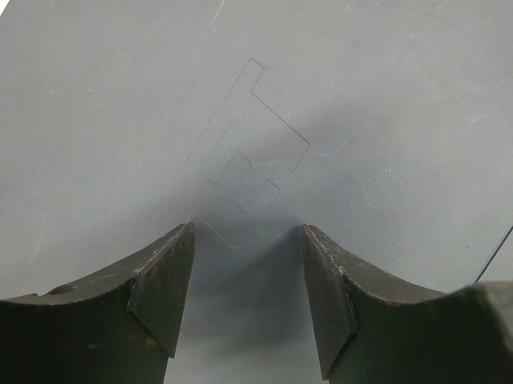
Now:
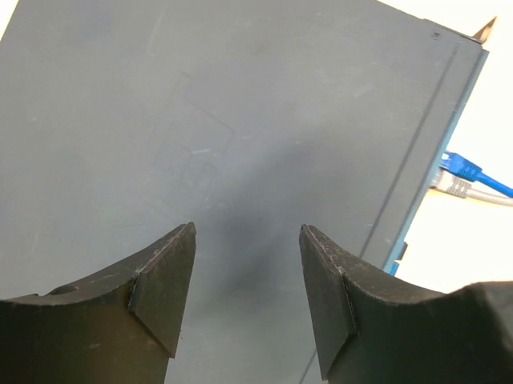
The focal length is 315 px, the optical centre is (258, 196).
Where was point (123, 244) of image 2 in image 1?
hidden
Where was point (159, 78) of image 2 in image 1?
[220, 62]
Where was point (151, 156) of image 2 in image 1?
[197, 161]
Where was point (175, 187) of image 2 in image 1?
[224, 206]
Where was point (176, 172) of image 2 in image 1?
[228, 186]
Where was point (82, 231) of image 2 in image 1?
[98, 245]
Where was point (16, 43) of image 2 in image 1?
out of view
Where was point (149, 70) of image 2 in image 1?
[209, 50]
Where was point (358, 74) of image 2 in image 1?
[479, 93]
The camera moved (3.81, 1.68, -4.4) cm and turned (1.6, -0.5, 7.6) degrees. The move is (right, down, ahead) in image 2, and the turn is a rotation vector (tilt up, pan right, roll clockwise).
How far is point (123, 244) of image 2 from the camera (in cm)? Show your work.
In image 1: hidden, so can't triangulate
Depth by eye ≈ 20.0 cm
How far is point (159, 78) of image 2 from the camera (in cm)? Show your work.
In image 1: (220, 62)
Lens distortion: small
Corrected for the turn = (220, 62) rotated by (-1.6, 0.5, -7.6) degrees = (207, 78)
Parallax in x = 207 − 159 = 48 px
Pixels from centre = 207 − 258 = -51 px
Depth = (focal length × move right − pixels from centre × move ahead) ÷ parallax = (315 × 3.81 − (-51) × (-4.4)) ÷ 48 = (1200.15 − 224.4) ÷ 48 = 975.75 ÷ 48 = 20.3 cm
